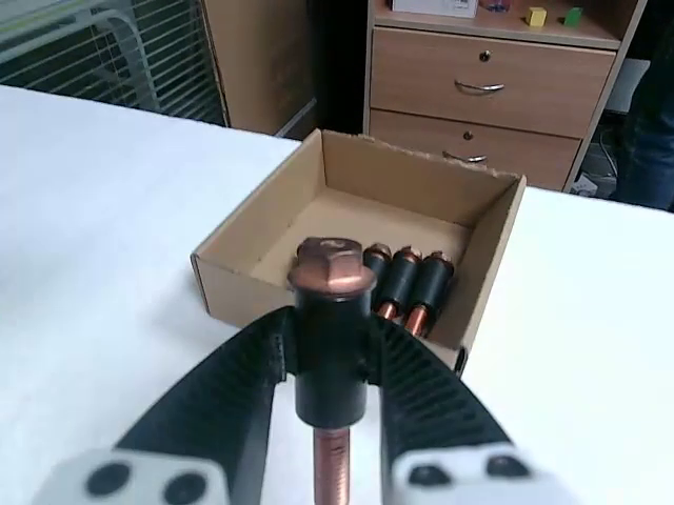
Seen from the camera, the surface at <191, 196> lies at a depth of 39.4 cm.
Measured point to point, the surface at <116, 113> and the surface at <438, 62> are 95.3 cm apart.
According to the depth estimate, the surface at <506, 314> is 30.4 cm from the camera.
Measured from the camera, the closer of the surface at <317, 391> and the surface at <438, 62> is the surface at <317, 391>.
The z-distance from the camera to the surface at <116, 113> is 50.2 cm.
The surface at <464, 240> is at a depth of 36.5 cm.
